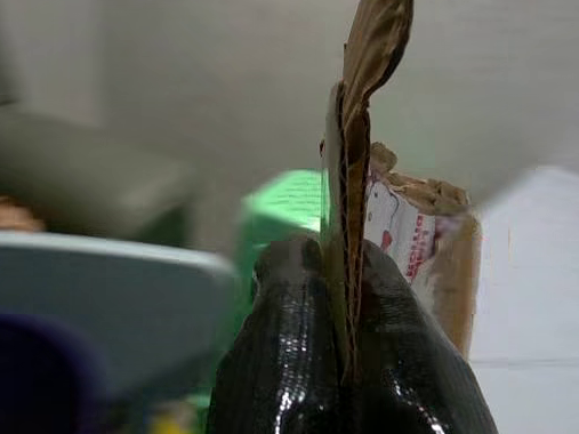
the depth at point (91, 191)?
851mm
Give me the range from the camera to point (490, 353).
258mm
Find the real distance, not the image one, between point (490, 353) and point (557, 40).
783mm
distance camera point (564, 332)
294mm
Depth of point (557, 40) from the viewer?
826mm
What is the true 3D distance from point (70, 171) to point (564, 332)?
856mm
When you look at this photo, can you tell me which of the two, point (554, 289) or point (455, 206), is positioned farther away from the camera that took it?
Point (554, 289)
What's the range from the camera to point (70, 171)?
888mm
